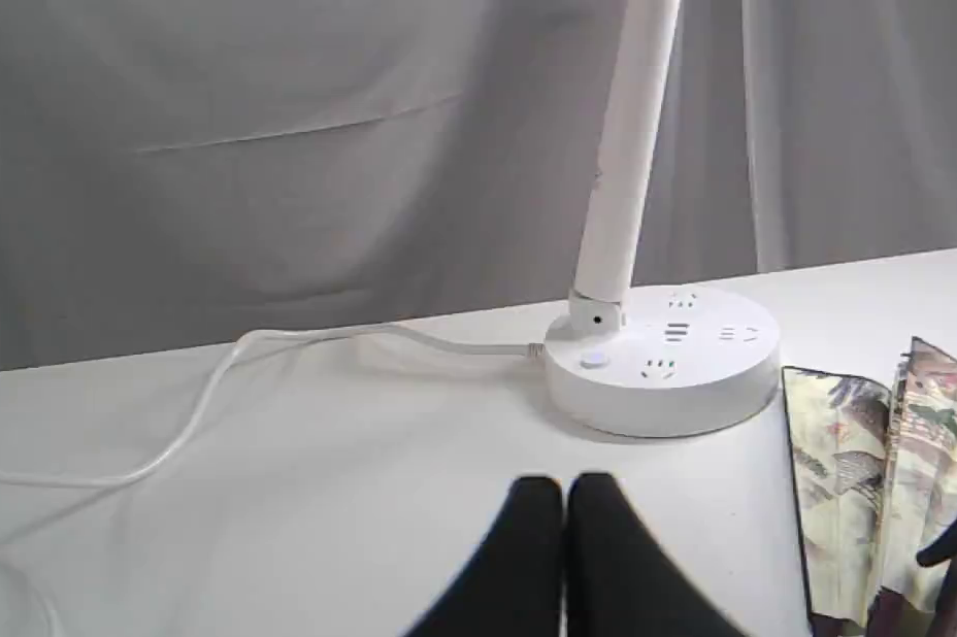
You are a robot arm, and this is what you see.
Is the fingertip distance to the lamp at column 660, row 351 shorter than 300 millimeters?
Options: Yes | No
No

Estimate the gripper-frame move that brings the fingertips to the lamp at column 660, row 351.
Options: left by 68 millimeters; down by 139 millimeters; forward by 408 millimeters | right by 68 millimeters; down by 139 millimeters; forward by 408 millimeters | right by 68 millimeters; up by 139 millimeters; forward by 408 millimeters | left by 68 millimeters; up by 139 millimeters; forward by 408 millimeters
right by 68 millimeters; down by 139 millimeters; forward by 408 millimeters

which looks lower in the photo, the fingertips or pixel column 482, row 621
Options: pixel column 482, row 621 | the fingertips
pixel column 482, row 621

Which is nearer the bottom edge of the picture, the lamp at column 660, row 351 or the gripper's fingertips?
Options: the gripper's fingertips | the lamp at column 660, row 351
the gripper's fingertips

